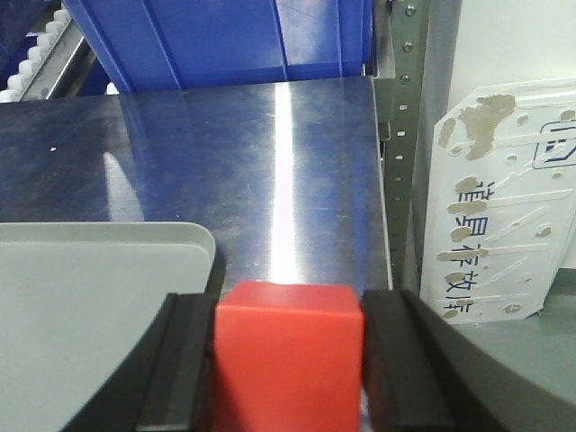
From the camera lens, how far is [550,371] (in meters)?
1.022

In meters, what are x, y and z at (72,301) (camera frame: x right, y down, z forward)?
(-0.162, 0.076, 0.337)

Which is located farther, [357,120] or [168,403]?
[357,120]

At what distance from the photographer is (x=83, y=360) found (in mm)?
300

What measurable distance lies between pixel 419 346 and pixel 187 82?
0.489m

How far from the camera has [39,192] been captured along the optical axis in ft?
1.447

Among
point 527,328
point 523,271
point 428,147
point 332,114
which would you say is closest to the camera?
point 332,114

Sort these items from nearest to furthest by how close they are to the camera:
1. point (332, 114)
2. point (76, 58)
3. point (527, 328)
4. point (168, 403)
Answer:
point (168, 403) < point (332, 114) < point (76, 58) < point (527, 328)

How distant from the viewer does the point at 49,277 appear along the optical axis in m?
0.358

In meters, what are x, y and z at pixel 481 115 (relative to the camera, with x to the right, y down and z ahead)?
(0.320, -0.141, 0.747)

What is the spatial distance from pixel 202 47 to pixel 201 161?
0.460 ft

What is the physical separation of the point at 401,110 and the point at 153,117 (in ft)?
1.066

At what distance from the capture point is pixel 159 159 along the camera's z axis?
448 mm

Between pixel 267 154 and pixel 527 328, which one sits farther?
pixel 527 328

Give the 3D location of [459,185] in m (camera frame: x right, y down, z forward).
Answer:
(0.321, -0.027, 0.842)

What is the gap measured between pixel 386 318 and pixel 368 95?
1.322 ft

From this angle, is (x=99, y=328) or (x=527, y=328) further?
(x=527, y=328)

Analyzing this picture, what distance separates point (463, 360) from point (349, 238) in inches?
10.22

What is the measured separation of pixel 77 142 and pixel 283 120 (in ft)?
0.751

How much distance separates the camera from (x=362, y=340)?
100 mm

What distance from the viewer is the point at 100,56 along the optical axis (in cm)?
50.7

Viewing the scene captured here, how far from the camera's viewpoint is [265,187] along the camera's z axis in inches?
15.56

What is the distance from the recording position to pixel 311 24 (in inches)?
18.24
